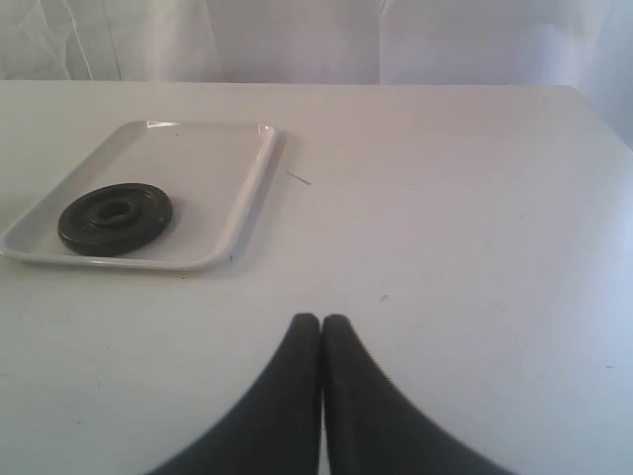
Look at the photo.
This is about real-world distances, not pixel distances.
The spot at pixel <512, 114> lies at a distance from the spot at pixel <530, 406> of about 39.6 centimeters.
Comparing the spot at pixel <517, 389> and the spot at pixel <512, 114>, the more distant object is the spot at pixel <512, 114>.
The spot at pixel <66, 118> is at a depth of 58.6 centimeters.
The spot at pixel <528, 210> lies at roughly 41.3 centimeters from the camera.
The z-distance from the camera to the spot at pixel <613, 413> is 26.1 centimeters.
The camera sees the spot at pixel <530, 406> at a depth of 26.5 centimeters.
